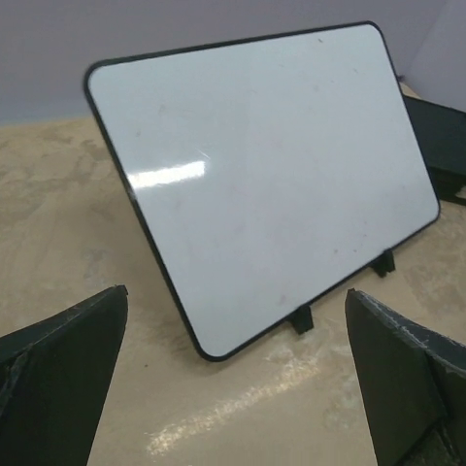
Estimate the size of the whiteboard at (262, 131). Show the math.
Actual size ≈ 29.1 cm
Opposite edges: (224, 43), (330, 287)
Size in the image = √((330 - 224)² + (287 - 43)²) = 266 px
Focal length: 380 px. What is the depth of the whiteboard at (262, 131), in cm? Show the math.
Depth = focal length × actual size / size in the image = 380 × 29.1 / 266 = 41.6 cm
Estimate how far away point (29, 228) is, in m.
0.429
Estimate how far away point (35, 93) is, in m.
0.528
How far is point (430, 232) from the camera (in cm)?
58.1
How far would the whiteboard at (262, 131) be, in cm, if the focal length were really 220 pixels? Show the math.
Depth = focal length × actual size / size in the image = 220 × 29.1 / 266 = 24.1 cm
